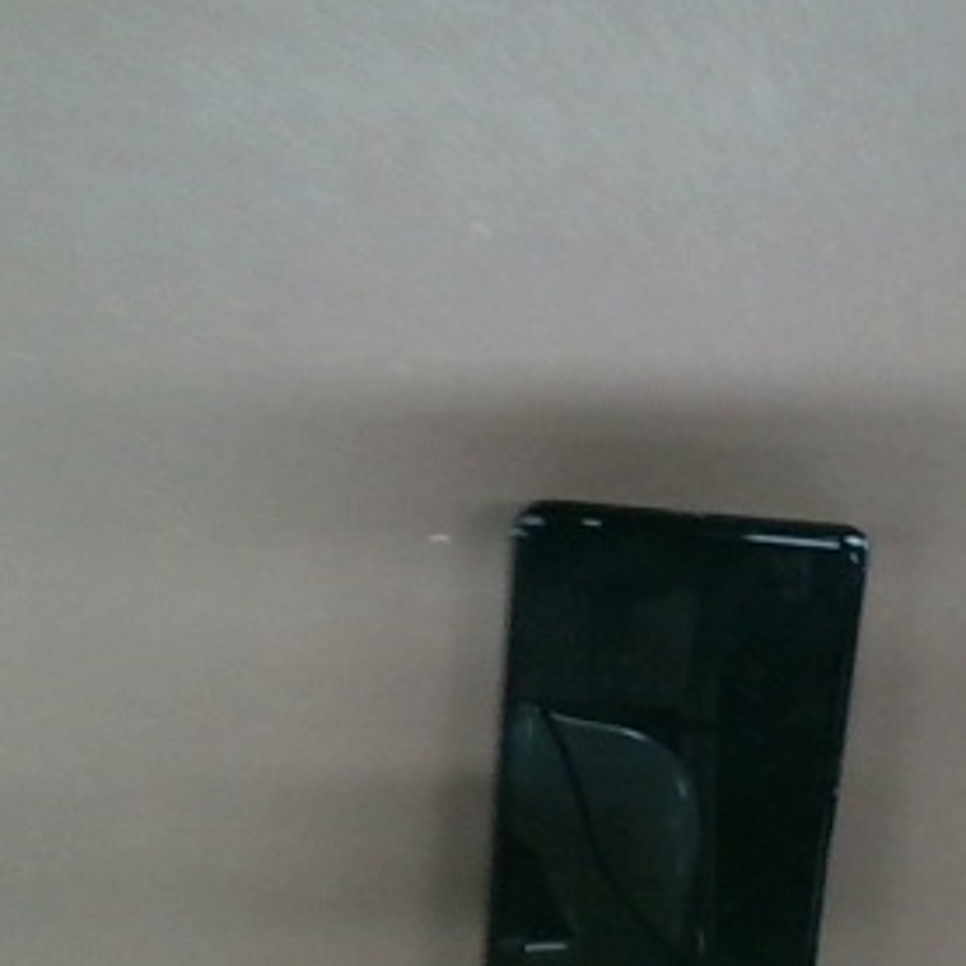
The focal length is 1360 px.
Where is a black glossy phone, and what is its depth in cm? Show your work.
Location: (680, 649)
Endpoints: (493, 844), (825, 872)
Size in pixels = sqrt((825 - 493)^2 + (872 - 844)^2) = 333 px
Actual size ≈ 6.8 cm
Depth = focal length * actual size / size in pixels = 1360 * 6.8 / 333 = 27.8 cm
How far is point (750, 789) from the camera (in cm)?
27.5
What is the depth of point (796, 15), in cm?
25.2
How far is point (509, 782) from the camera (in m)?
0.276
